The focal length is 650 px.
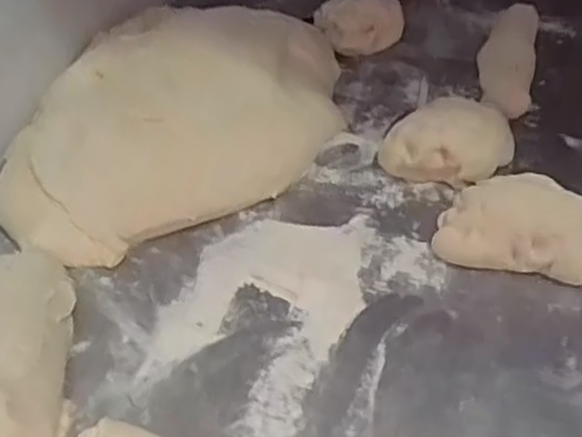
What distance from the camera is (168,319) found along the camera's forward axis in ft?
2.029

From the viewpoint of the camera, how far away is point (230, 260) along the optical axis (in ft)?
2.159

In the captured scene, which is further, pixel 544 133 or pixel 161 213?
pixel 544 133

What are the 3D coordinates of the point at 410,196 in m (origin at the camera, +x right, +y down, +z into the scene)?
(0.133, -0.025, 0.726)

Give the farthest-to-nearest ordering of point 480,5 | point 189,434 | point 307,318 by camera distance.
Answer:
point 480,5 → point 307,318 → point 189,434

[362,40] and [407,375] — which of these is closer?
[407,375]

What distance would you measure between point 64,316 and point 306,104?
37.6 centimetres

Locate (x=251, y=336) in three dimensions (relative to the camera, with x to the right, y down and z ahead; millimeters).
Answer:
(-37, 109, 602)

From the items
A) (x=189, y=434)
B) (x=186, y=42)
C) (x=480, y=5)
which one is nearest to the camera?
(x=189, y=434)

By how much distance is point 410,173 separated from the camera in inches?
28.99

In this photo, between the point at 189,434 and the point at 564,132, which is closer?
the point at 189,434

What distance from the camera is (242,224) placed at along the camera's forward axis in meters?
0.712

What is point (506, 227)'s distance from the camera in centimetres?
62.8

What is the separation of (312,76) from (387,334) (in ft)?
1.209

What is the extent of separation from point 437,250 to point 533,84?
306 mm

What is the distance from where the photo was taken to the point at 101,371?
0.582 metres

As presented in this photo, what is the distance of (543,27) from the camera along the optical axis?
0.950 meters

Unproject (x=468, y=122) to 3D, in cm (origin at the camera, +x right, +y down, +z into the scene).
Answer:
(19.1, -10.3, 70.0)

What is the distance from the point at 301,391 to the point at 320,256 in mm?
150

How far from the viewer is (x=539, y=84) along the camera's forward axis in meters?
0.843

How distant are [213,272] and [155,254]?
2.73 inches

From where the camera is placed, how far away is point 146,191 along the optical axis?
689 mm

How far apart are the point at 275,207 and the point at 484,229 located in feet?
0.738
